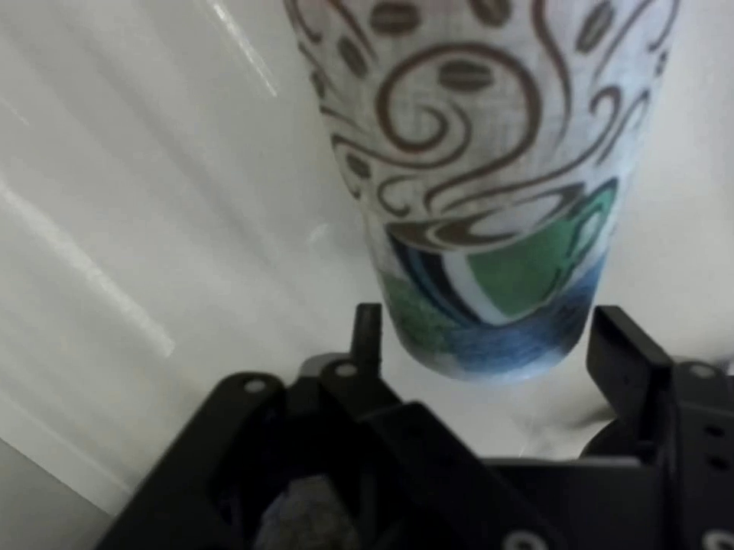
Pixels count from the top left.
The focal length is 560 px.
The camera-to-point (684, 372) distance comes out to 120 millimetres.
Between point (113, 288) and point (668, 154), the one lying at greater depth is point (113, 288).
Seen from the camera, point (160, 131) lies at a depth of 181 millimetres.
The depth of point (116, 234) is 203 millimetres.
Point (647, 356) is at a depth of 129 millimetres.
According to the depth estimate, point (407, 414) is 98 millimetres from the camera.
